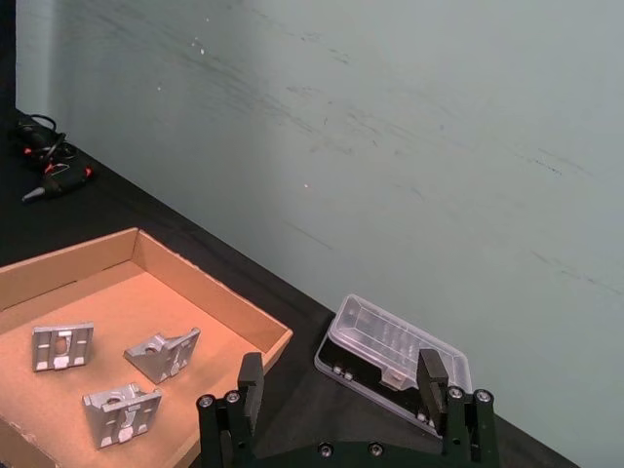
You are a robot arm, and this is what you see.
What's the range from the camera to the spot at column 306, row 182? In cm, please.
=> 75.3 cm
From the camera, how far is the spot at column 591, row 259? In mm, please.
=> 595 mm
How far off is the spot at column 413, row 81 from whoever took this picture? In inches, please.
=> 24.9 in
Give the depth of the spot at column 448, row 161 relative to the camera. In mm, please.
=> 641 mm
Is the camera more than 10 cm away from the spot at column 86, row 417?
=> yes
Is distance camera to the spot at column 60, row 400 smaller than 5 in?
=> no
